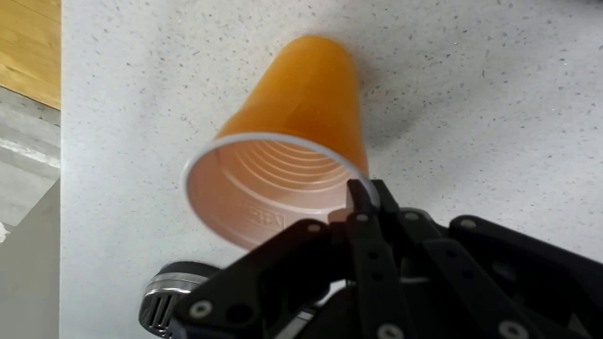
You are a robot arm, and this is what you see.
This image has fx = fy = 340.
Q1. In terms of distance to the camera, which is greater: the spot at (51,238) or the spot at (121,107)?
A1. the spot at (51,238)

Q2. I want to know how far the spot at (158,200) is from the camera. (Unit: mm) Roughly is fine.
A2. approx. 363 millimetres

Q3. Depth of the spot at (260,157) minus depth of the spot at (467,266) in mm? Roughly is fine.
A3. approx. 118 millimetres

